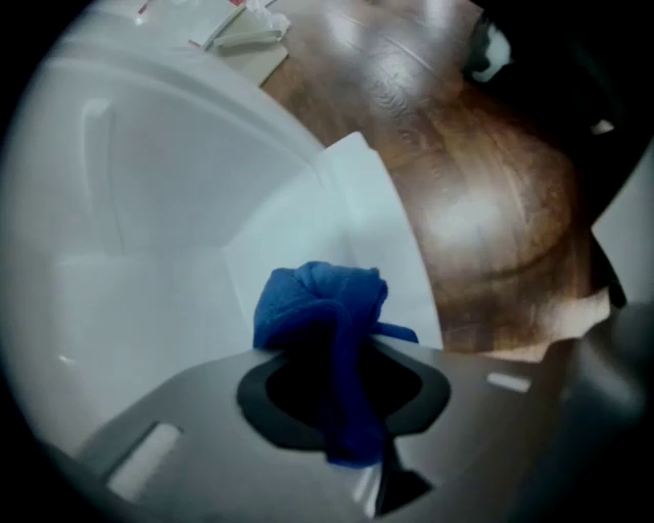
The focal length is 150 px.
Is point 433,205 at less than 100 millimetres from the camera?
No
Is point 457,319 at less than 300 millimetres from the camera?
Yes
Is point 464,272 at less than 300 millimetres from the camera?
Yes
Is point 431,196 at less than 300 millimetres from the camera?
Yes
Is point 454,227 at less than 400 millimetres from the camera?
Yes
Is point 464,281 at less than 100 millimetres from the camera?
No
